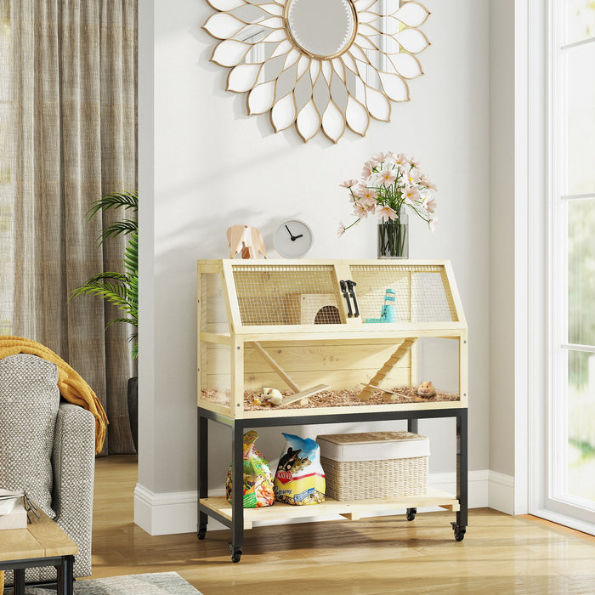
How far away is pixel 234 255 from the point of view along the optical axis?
3.44 m

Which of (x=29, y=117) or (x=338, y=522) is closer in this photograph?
(x=338, y=522)

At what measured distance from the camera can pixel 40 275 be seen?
5.29 metres

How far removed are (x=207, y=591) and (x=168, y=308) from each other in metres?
1.19

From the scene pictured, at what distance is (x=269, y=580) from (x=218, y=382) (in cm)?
78

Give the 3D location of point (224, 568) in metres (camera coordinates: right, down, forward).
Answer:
(-0.26, 0.97, 3.10)

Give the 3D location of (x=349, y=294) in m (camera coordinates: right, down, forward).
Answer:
(0.20, -0.01, 3.37)

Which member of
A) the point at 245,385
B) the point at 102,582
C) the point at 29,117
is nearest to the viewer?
the point at 102,582

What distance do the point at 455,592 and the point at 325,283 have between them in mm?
1250

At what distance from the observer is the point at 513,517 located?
3.84 m

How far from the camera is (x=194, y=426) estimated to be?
11.8 feet

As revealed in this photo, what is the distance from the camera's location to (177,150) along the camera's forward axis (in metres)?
3.56

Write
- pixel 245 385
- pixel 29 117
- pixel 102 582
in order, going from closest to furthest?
pixel 102 582
pixel 245 385
pixel 29 117

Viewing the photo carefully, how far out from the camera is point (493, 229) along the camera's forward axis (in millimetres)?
4043

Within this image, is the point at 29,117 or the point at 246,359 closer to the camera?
the point at 246,359

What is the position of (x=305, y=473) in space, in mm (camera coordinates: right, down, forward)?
(31, 683, 3344)

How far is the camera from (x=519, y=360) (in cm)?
389

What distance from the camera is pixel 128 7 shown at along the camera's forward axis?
5402 millimetres

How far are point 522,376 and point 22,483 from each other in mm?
2241

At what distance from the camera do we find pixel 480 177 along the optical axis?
13.3 ft

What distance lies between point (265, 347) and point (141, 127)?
1088mm

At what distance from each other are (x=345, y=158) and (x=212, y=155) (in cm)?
61
